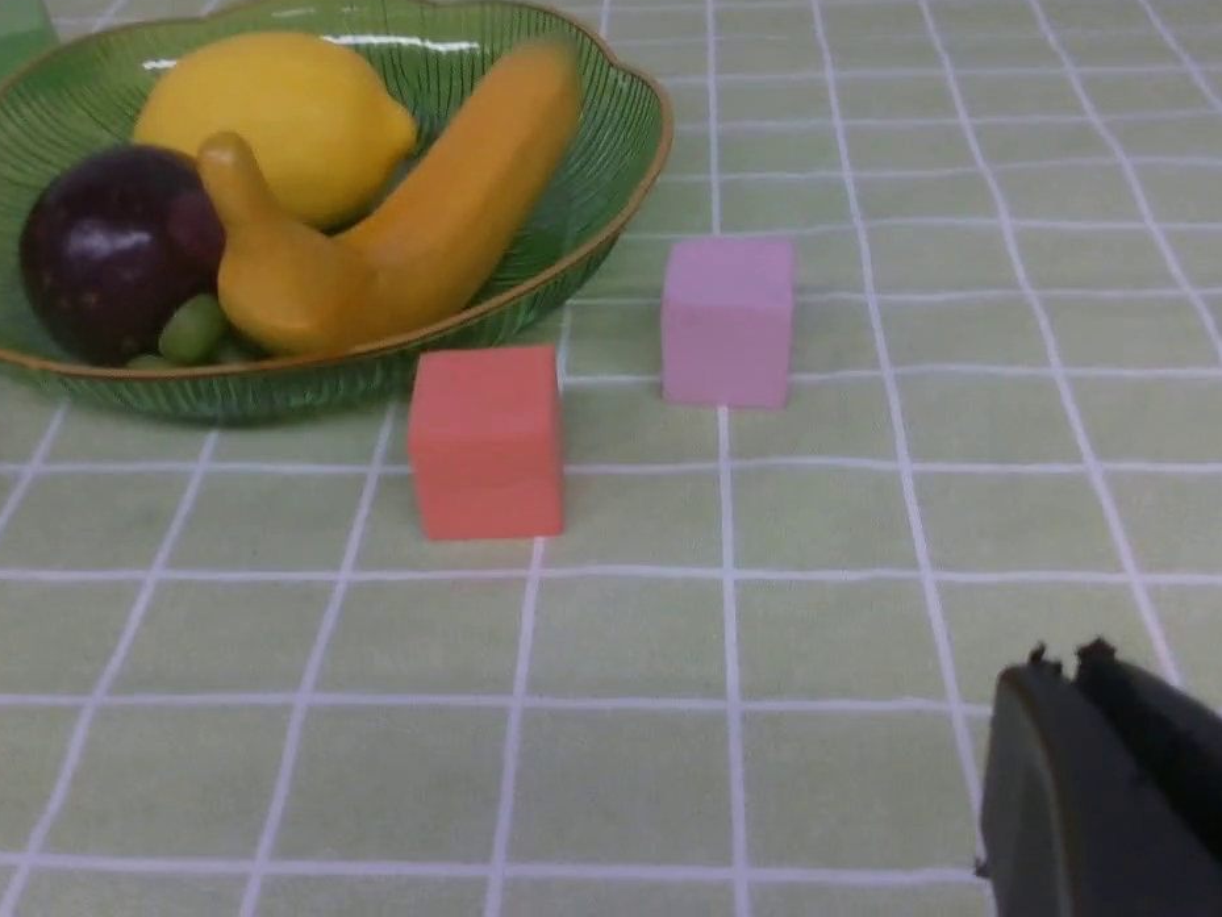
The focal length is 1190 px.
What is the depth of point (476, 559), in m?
0.297
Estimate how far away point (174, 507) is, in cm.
32.1
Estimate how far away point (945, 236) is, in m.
0.395
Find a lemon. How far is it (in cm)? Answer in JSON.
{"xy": [275, 86], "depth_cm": 39.6}
